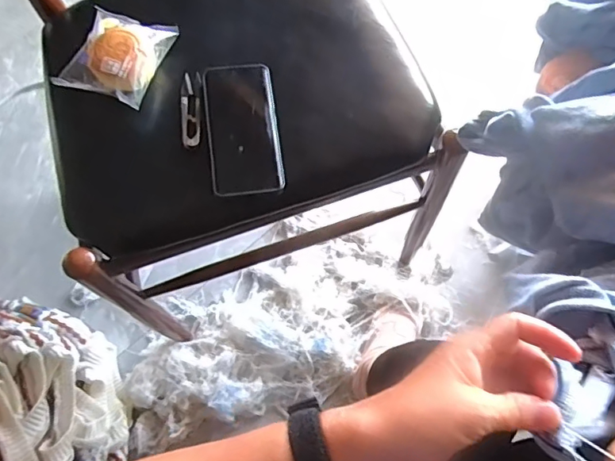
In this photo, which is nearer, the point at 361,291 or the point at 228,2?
the point at 228,2

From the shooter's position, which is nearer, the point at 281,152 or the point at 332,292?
the point at 281,152

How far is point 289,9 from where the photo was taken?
25.05 inches

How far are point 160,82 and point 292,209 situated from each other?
0.706 feet

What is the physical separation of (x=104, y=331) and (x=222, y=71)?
555 millimetres

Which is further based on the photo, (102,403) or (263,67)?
(102,403)

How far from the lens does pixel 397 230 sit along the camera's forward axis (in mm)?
954

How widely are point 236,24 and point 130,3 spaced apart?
5.75 inches

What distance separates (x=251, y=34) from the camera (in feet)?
2.041

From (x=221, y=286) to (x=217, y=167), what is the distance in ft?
1.418

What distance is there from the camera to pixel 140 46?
58.5 centimetres

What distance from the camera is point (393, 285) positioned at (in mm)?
920

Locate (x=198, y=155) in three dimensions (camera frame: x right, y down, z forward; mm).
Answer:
(-118, -81, 567)

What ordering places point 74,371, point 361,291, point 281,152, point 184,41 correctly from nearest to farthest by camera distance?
point 281,152 < point 184,41 < point 74,371 < point 361,291

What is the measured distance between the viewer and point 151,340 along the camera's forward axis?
921 mm

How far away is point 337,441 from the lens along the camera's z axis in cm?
29.4

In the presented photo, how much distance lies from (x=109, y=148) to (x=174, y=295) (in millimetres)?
391

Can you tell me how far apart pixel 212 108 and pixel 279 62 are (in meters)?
0.097

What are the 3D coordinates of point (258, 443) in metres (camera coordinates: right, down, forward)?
(-0.029, 0.128, 0.300)

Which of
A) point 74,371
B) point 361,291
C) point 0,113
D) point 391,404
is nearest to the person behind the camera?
point 391,404

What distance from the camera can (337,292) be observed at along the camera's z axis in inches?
36.22

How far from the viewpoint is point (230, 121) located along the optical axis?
57.4 centimetres

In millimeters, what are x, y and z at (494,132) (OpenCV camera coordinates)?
(175, -90, 472)
